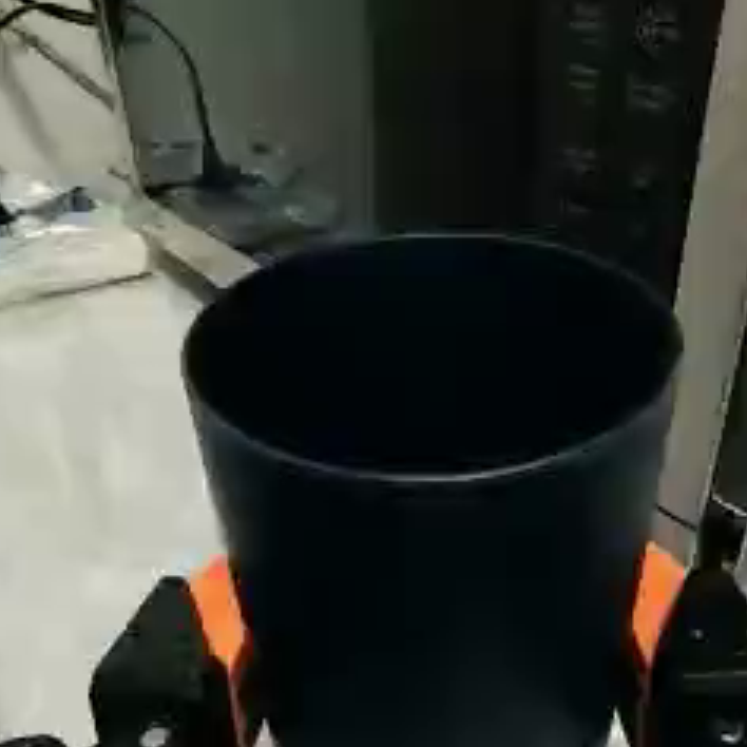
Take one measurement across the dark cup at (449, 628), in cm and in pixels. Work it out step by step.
Physical size: about 6.1 cm
Opposite edges: (239, 592), (622, 658)
Apparent size = sqrt((622 - 239)^2 + (658 - 592)^2) = 389 px
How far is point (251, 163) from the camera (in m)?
0.40
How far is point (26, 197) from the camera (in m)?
0.63
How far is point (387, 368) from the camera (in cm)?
16.2
